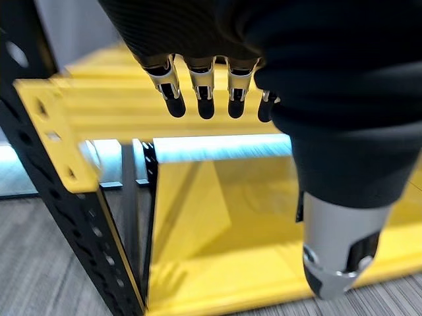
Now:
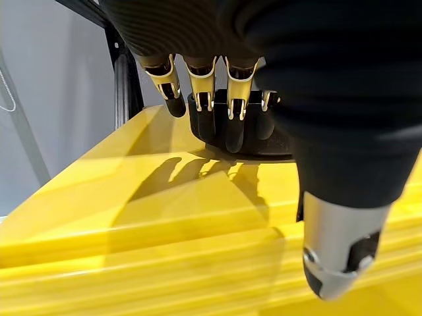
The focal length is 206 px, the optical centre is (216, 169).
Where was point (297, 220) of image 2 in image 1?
on the gripper
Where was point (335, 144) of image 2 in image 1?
on the gripper
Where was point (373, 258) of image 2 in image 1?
on the gripper
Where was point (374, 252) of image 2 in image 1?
on the gripper
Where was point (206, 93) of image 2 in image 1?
on the gripper
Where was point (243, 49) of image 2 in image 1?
on the gripper
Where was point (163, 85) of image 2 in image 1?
on the gripper
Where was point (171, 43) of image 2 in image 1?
on the gripper
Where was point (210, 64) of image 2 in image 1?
on the gripper
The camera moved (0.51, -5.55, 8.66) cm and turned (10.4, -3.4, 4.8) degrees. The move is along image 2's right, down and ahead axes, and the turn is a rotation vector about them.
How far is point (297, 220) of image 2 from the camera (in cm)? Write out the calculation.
Match in image 1: it moves with the camera, so can't triangulate
Depth by eye ≈ 8.0 cm
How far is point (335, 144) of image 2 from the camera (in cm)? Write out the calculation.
Match in image 1: it moves with the camera, so can't triangulate
Depth by eye ≈ 5.0 cm
